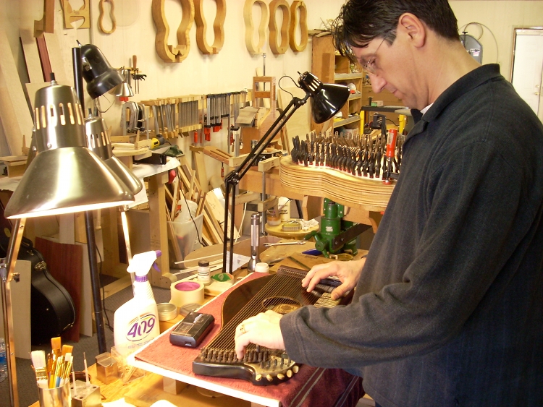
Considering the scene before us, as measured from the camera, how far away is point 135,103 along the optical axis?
12.6ft

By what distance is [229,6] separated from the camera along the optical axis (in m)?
5.23

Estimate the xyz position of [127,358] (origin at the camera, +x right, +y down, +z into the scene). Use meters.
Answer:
(-0.35, 0.38, 1.24)

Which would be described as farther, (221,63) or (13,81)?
(221,63)

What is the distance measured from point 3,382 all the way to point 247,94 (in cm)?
355

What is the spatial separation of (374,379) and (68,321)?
8.10ft

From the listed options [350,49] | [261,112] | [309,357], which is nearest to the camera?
[309,357]

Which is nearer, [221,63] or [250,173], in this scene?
[250,173]

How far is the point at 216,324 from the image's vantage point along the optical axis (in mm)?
1371

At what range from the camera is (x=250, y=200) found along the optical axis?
11.3 ft

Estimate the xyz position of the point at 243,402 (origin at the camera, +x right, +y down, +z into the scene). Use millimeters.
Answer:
(-66, 469, 1204)

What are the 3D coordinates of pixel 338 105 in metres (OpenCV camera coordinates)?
(0.25, -0.37, 1.92)

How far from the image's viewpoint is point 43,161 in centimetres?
80

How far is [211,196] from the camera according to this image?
508cm

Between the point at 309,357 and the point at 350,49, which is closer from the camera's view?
the point at 309,357

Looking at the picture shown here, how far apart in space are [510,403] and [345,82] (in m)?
6.65

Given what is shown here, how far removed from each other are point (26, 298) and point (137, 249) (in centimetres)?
125

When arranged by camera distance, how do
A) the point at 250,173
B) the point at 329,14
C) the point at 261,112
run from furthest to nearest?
1. the point at 329,14
2. the point at 261,112
3. the point at 250,173

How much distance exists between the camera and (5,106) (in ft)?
10.3

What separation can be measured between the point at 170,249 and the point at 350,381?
10.3 ft

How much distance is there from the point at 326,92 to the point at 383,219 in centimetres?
85

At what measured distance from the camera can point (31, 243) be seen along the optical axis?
3.18 metres

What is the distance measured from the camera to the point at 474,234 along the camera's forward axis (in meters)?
0.83
